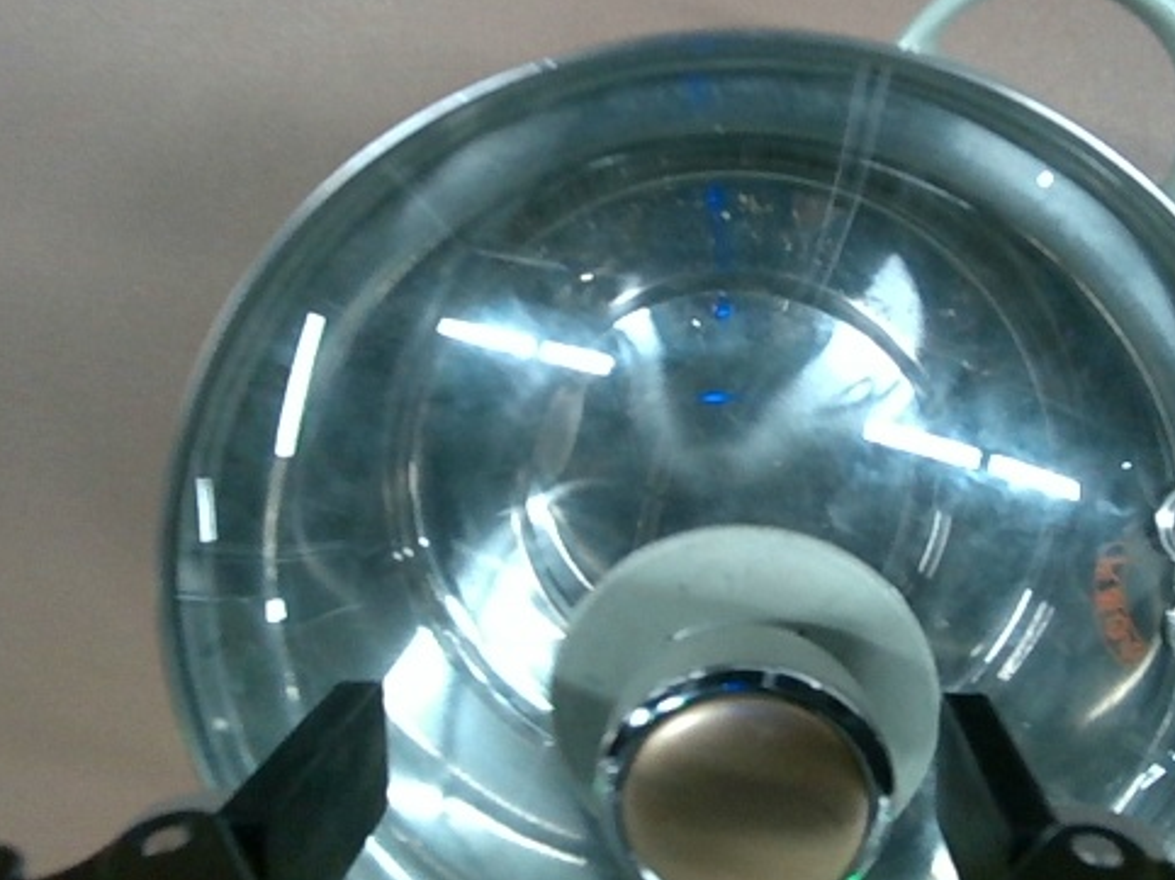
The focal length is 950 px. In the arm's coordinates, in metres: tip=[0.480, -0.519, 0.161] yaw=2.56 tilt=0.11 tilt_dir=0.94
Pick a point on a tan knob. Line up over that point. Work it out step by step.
Tan knob: at (750, 808)
Spot straight below the gripper: (663, 741)
Gap right in the picture ≈ 0.014 m
Gap up in the picture ≈ 0.009 m, after correcting for the viewing angle (in raw pixels, the point is below the landing spot)
Picture right, in the arm's axes = (cos(yaw), sin(yaw)) = (cos(2.56), sin(2.56)) = (-0.836, 0.549)
Picture up, in the arm's axes = (-sin(yaw), cos(yaw)) = (-0.549, -0.836)
Move = gap right · picture right + gap up · picture up = 0.014 · (-0.836, 0.549) + 0.009 · (-0.549, -0.836) = (-0.017, 0.000) m
Target = tip + move = (0.480, -0.519) + (-0.017, 0.000) = (0.463, -0.519) m
Distance to move = √((-0.017)² + 0.000²) = 0.017 m
Lined up before the move (within 0.02 m)? 0.017 < 0.02, so yes
